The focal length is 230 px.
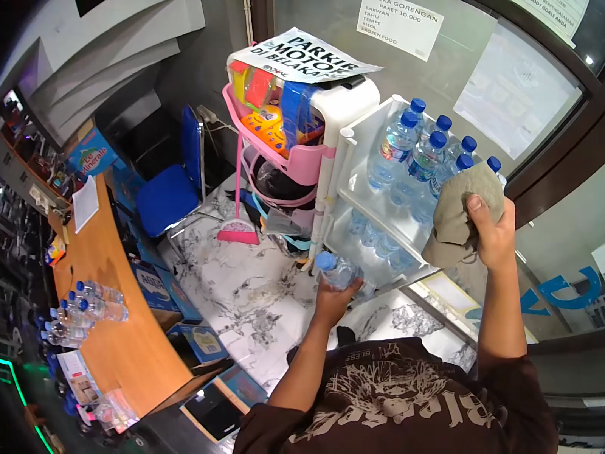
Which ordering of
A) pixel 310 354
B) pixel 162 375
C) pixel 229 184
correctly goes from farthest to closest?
pixel 229 184 > pixel 162 375 > pixel 310 354

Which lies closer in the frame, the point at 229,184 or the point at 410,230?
the point at 410,230

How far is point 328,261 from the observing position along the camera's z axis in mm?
396

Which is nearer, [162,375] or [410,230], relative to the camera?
[410,230]

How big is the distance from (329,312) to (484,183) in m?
0.347

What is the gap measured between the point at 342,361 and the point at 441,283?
897 millimetres

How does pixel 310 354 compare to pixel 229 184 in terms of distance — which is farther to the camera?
pixel 229 184

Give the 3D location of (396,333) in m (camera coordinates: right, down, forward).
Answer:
(0.625, 0.728, 1.385)

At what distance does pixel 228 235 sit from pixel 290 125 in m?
1.264

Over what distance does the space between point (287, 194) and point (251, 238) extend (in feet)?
2.856

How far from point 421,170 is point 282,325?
4.285ft

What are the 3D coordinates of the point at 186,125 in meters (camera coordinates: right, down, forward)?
(-0.634, -0.538, 1.056)

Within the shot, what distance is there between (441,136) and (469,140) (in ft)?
0.232

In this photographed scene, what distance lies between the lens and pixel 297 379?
1.252 feet

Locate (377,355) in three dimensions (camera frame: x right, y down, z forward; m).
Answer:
(0.159, 0.283, 0.438)

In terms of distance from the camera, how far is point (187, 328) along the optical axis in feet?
3.645

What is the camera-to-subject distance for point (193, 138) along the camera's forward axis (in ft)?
3.365

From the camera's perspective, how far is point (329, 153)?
0.470 meters

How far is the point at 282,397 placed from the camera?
364 mm

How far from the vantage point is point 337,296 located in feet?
1.420

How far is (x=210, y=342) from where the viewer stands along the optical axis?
118.2 centimetres

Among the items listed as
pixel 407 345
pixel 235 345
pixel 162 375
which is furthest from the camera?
pixel 235 345

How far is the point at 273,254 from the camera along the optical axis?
1.583m
